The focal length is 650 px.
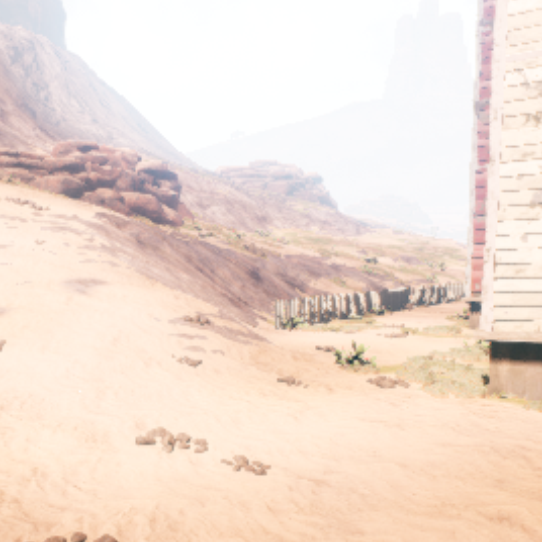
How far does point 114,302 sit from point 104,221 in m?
9.43

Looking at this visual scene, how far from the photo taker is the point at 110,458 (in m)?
6.54

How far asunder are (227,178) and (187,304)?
59.1 m

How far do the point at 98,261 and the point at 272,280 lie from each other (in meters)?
15.1

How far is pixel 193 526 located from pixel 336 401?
5737 mm

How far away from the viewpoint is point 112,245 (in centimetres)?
2061

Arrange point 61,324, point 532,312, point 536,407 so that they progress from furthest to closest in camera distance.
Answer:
point 61,324 > point 532,312 > point 536,407

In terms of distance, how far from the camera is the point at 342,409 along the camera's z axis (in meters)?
9.71

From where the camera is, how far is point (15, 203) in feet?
70.9

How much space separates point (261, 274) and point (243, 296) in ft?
18.1

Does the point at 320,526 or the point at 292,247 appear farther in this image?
the point at 292,247

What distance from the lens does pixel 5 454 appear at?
6423mm

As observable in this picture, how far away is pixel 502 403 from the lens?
10.5 m

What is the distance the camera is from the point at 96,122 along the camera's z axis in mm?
73291

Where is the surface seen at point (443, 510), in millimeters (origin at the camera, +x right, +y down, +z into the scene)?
(1434, 2089, 5768)

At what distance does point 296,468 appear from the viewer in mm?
6740

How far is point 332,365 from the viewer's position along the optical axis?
14.0m

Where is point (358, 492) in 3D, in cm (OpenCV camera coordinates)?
(78, 209, 613)

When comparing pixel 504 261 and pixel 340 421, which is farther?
pixel 504 261

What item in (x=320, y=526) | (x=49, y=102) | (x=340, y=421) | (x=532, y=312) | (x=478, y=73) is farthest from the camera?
(x=49, y=102)

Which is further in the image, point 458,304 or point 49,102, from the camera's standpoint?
point 49,102

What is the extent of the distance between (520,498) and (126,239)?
18174 millimetres

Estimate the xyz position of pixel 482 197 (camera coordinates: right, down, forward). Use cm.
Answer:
(617, -207, 2217)
